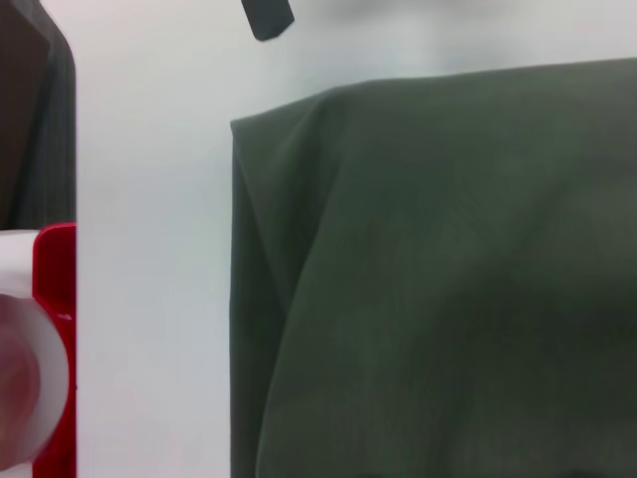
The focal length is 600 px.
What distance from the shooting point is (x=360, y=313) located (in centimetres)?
24.3

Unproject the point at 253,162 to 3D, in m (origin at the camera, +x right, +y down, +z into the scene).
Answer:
(-0.033, -0.037, 0.283)

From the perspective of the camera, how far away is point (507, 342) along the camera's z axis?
0.23 meters

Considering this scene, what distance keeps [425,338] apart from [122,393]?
5.73 inches

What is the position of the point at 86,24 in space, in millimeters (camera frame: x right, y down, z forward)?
(-127, -116, 325)

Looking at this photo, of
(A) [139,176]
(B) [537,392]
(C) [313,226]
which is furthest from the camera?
(A) [139,176]

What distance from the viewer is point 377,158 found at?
0.26 m

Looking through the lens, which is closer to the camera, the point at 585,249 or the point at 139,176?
the point at 585,249

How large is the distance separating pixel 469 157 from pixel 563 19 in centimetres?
10.3

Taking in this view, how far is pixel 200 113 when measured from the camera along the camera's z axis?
0.31m

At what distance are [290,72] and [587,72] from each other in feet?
0.46

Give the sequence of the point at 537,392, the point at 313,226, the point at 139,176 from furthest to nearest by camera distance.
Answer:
the point at 139,176
the point at 313,226
the point at 537,392

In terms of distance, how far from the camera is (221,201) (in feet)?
0.98

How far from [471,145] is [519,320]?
0.08 m

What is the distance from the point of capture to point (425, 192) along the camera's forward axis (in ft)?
0.82

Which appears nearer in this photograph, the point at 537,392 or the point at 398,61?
the point at 537,392

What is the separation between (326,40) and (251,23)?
1.54 inches

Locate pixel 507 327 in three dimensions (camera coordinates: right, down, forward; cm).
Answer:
(7.1, 3.3, 23.3)

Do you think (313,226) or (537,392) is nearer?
(537,392)

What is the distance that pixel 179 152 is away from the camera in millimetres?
308

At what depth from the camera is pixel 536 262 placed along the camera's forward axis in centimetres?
23.7

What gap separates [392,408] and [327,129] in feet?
0.40

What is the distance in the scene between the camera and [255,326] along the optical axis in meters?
0.27
